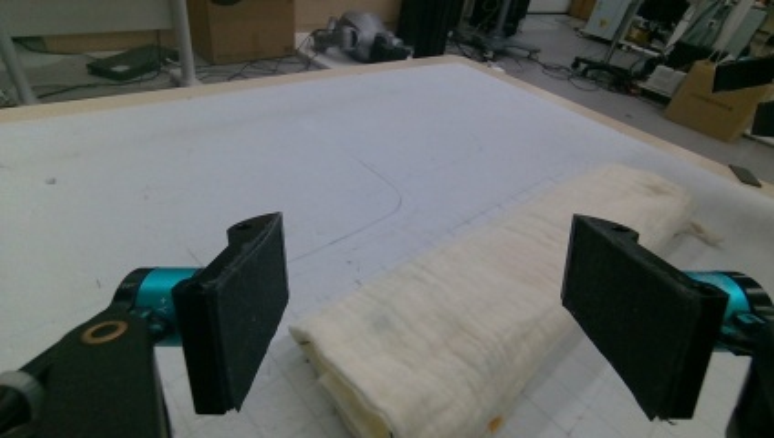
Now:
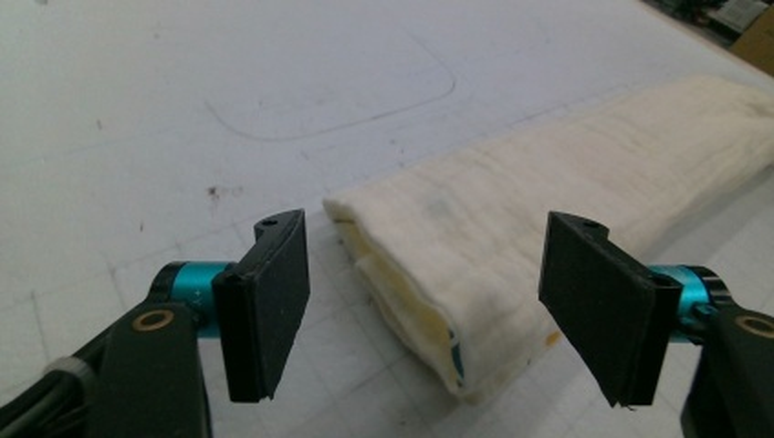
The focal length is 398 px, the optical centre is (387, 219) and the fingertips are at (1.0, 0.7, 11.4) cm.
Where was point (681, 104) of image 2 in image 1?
[592, 194]
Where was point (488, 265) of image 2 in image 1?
[425, 368]
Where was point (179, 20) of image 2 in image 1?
[165, 180]
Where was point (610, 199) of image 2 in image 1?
[528, 293]
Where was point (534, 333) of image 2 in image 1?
[467, 423]
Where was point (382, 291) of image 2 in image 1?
[340, 402]
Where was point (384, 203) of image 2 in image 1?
[336, 325]
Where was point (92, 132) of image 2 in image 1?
[92, 291]
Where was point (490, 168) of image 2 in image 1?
[425, 281]
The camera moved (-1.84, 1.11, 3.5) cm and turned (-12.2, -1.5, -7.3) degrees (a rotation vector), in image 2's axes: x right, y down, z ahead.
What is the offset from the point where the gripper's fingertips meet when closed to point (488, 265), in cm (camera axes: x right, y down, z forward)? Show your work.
Same point in image 1: (425, 368)
Lens distortion: small
With the camera's turn undone = (425, 368) rotated by (12.2, 1.5, 7.3) degrees = (420, 282)
Parallax in x = 420 − 488 = -68 px
Pixels from centre = 420 − 387 = 33 px
Depth = (focal length × move right − pixels from centre × move ahead) / parallax = (398 × (-1.84) − 33 × 3.5) / (-68) = (-732.32 − 115.5) / (-68) = -847.82 / (-68) = 12.5 cm
Right of the camera = (x − centre x) × depth / focal length = (488 − 387) × 12.5 / 398 = 3.2 cm
Down from the camera = (y − centre y) × depth / focal length = (265 − 219) × 12.5 / 398 = 1.4 cm
From the fingertips = (right, down, depth) − fingertips = (3.2, 1.4, 12.5) − (1.0, 0.7, 11.4) = (2.2, 0.7, 1.1) cm
If I closed now, would that point be between the fingertips? maybe
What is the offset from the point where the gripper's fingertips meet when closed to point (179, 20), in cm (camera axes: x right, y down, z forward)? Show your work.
Same point in image 1: (165, 180)
Lens distortion: small
With the camera's turn undone = (165, 180) rotated by (12.2, 1.5, 7.3) degrees = (180, 64)
Parallax in y = 64 − 20 = 44 px
Pixels from centre = 64 − 219 = -155 px
Depth = (focal length × move down − pixels from centre × move ahead) / parallax = (398 × 1.11 − (-155) × 3.5) / 44 = (441.78 − (-542.5)) / 44 = 984.28 / 44 = 22.4 cm
Right of the camera = (x − centre x) × depth / focal length = (179 − 387) × 22.4 / 398 = -11.7 cm
Down from the camera = (y − centre y) × depth / focal length = (20 − 219) × 22.4 / 398 = -11.2 cm
From the fingertips = (right, down, depth) − fingertips = (-11.7, -11.2, 22.4) − (1.0, 0.7, 11.4) = (-12.7, -11.9, 11.0) cm
If I closed now, would that point be between the fingertips? no
